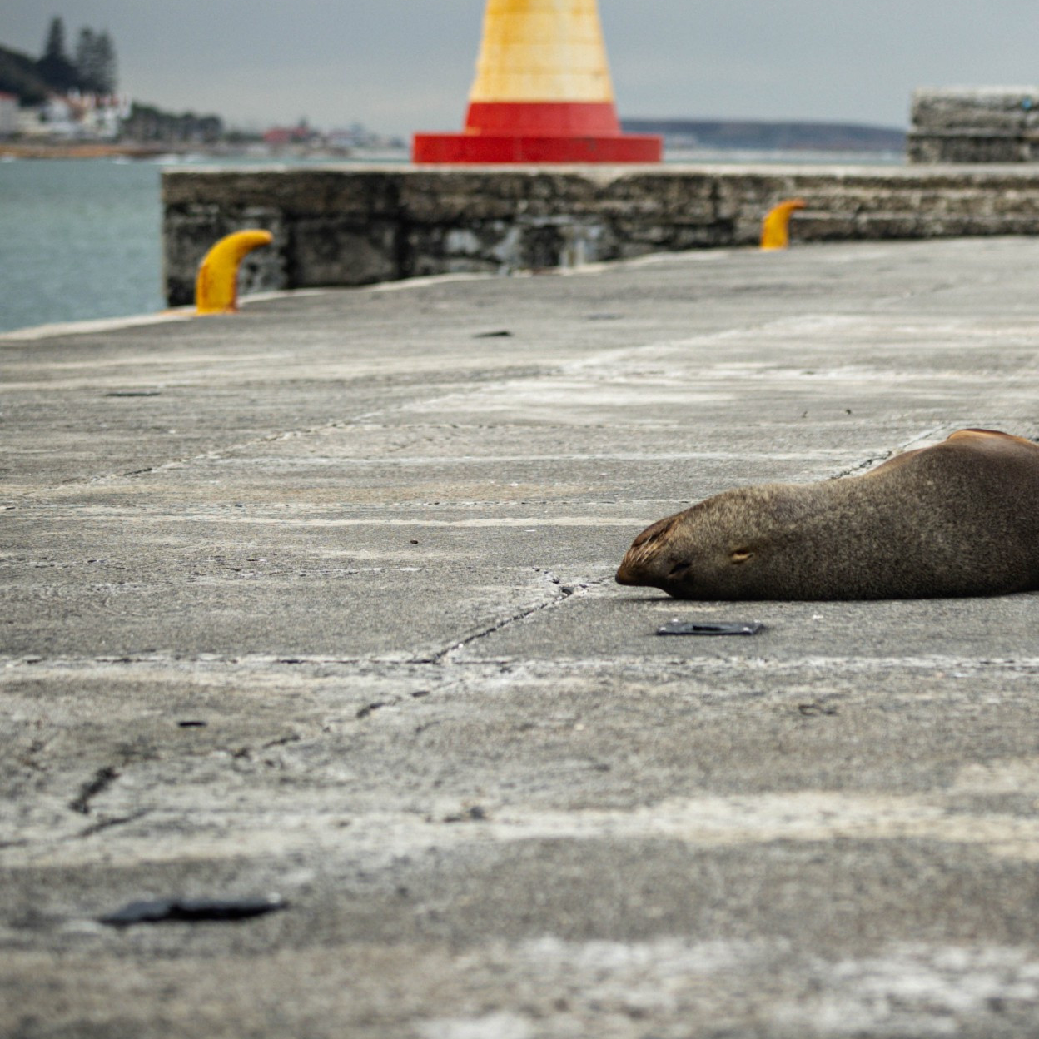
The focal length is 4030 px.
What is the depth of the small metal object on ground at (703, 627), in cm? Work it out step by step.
Edge pixels: (657, 627), (763, 627)
Real span ≈ 15.6 cm
Span in the image = 763 - 657 = 106 px
Distance = focal length × real span / span in the image = 4030 × 15.6 / 106 = 593.1 cm
